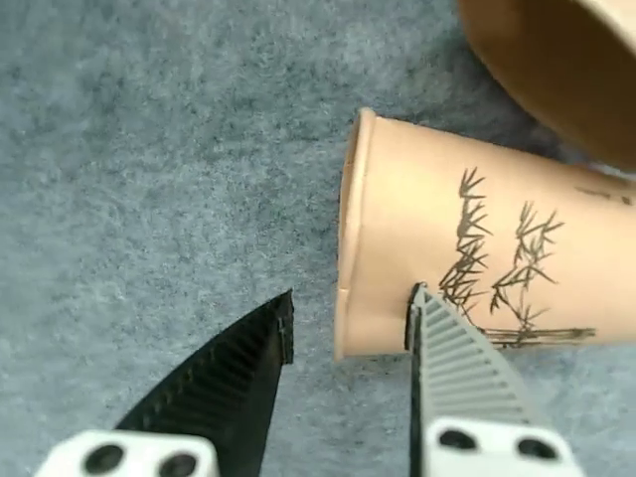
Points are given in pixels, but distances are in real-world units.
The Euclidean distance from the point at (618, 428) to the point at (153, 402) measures 18.3 centimetres.
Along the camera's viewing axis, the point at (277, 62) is 12.3 centimetres out.
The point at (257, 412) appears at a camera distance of 10.0 centimetres.
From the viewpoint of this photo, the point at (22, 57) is 12.5 centimetres away.
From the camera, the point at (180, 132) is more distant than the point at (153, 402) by 4.5 centimetres.
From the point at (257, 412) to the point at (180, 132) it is 8.1 centimetres.
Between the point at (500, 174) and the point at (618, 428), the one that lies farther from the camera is the point at (618, 428).
